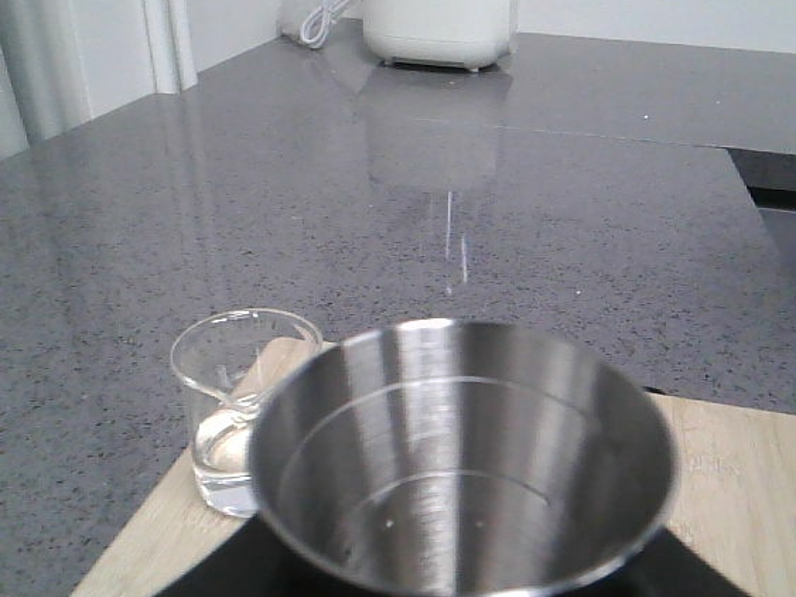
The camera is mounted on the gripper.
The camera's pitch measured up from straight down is 59°.
